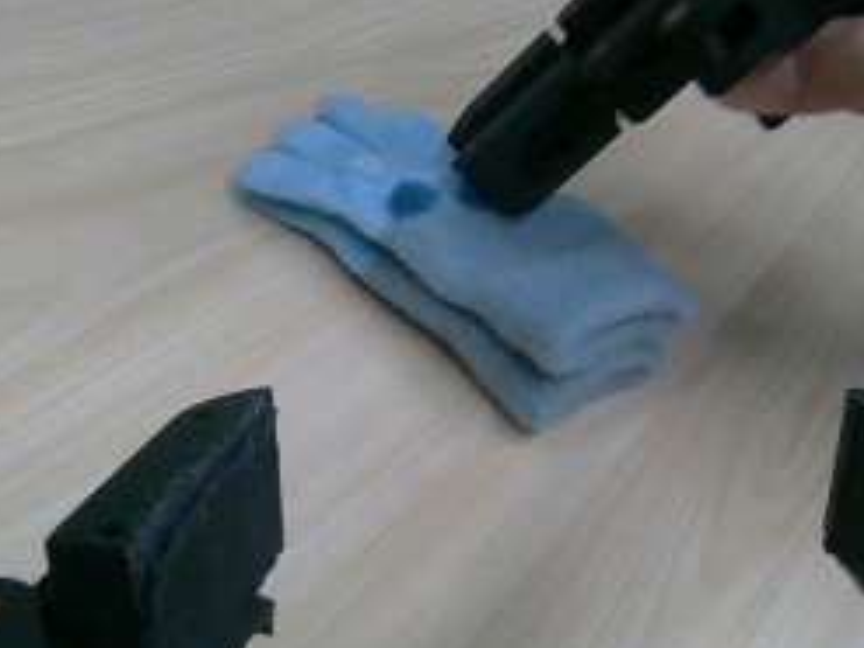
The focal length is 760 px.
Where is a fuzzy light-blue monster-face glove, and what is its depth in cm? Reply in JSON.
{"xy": [536, 292], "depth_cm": 19.1}
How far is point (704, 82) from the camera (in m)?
0.158
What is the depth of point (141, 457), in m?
0.078
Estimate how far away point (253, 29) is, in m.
0.289
